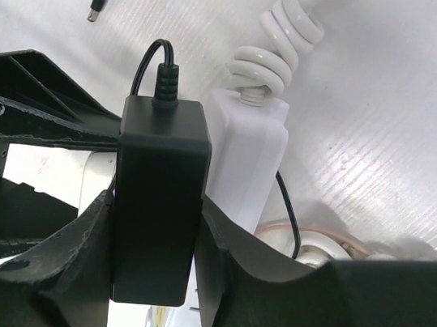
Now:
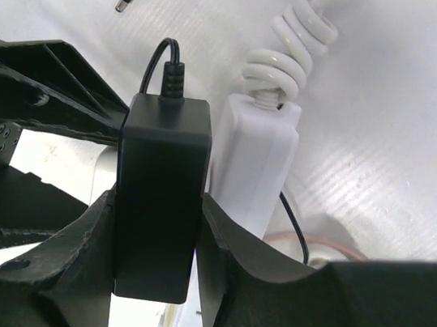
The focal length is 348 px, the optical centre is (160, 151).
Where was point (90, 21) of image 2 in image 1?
[67, 33]
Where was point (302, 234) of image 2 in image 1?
[292, 222]
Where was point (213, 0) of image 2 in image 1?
[180, 0]
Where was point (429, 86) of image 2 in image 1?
[400, 61]
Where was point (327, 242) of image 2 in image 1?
[317, 228]
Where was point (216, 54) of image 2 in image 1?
[189, 52]
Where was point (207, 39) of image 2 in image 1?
[178, 38]
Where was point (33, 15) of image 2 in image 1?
[14, 34]
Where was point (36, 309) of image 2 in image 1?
on the gripper
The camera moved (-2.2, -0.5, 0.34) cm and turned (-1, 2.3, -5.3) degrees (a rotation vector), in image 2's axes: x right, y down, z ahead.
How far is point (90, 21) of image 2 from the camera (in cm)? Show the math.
In image 1: (67, 33)
Lens distortion: small
With the camera's turn undone = (67, 33) rotated by (1, -2.3, 5.3) degrees = (63, 16)
Disparity in x = 63 - 90 = -27 px
Pixels from centre = 63 - 160 = -97 px
Depth = (focal length * move right - pixels from centre * move ahead) / disparity = (348 * (-2.2) - (-97) * 0.34) / (-27) = (-765.6 - (-32.98)) / (-27) = -732.62 / (-27) = 27.1 cm
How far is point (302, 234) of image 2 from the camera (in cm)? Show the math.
In image 1: (292, 222)
Lens distortion: small
With the camera's turn undone = (292, 222) rotated by (1, -2.3, 5.3) degrees = (269, 226)
Disparity in x = 269 - 302 = -33 px
Pixels from centre = 269 - 160 = 109 px
Depth = (focal length * move right - pixels from centre * move ahead) / disparity = (348 * (-2.2) - 109 * 0.34) / (-33) = (-765.6 - 37.06) / (-33) = -802.66 / (-33) = 24.3 cm
